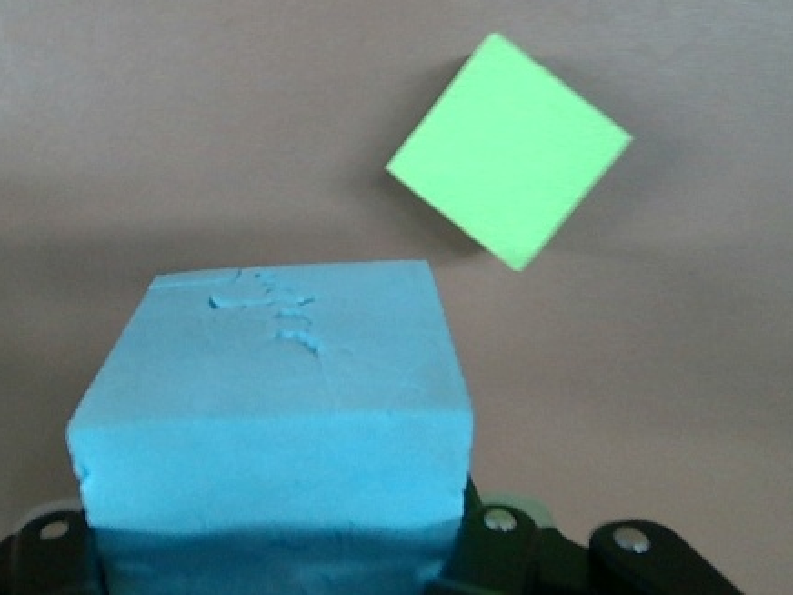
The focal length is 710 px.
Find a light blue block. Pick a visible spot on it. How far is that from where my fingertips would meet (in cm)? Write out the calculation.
Where the fingertips would meet: pixel (295, 450), depth ≈ 16.4 cm
Light blue block: pixel (271, 426), depth ≈ 10.2 cm
Ahead = object depth − fingertip depth = 10.2 − 16.4 = -6.2 cm
Right of the fingertips ≈ 0.1 cm
Down from the fingertips ≈ -2.6 cm
Distance = √(ahead² + right² + down²) = √((-6.2)² + 0.1² + (-2.6)²) = 6.7 cm
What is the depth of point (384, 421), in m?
0.103
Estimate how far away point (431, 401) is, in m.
0.105
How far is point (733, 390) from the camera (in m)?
0.301
